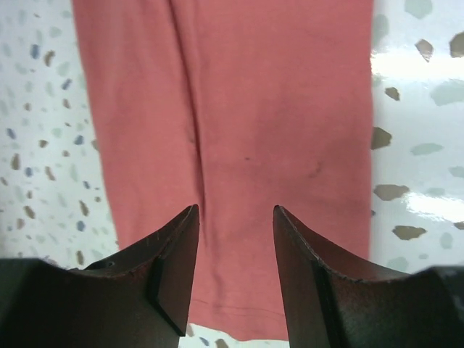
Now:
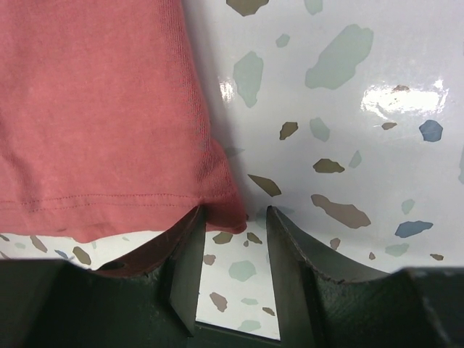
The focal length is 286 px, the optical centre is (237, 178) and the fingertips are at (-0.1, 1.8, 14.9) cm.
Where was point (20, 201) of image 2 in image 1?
[212, 305]
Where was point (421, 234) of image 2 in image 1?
out of view
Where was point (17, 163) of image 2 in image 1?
[217, 279]
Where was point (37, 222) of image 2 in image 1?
[216, 321]
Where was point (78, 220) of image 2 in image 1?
[244, 325]
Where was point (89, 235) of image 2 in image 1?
[246, 336]
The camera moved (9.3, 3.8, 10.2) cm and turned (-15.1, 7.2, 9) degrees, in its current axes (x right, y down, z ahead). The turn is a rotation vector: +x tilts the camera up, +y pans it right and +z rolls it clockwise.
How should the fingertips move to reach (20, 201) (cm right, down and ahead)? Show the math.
In image 1: (212, 305)
Lens distortion: small
Corrected for the turn = (212, 305) rotated by (15.1, -7.2, -9) degrees = (192, 229)
Parallax in x = 192 - 20 = 172 px
Pixels from centre = 192 - 237 = -45 px
Depth = (focal length * move right - pixels from centre * move ahead) / parallax = (286 * 9.3 - (-45) * 10.2) / 172 = (2659.8 - (-459)) / 172 = 3118.8 / 172 = 18.1 cm
Right of the camera ≈ -14.0 cm
Down from the camera ≈ 1.5 cm
Offset = (right, down, depth) - fingertips = (-14.0, 1.5, 18.1) - (-0.1, 1.8, 14.9) = (-13.9, -0.3, 3.2) cm
Between the fingers? no
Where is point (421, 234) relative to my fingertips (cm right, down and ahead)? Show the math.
In image 1: out of view, so can't triangulate
Depth by eye ≈ 13.5 cm
Right of the camera = (x - centre x) * depth / focal length = (421 - 237) * 13.5 / 286 = 8.7 cm
Down from the camera = (y - centre y) * depth / focal length = (234 - 178) * 13.5 / 286 = 2.6 cm
Offset = (right, down, depth) - fingertips = (8.7, 2.6, 13.5) - (-0.1, 1.8, 14.9) = (8.8, 0.8, -1.4) cm
Between the fingers? no
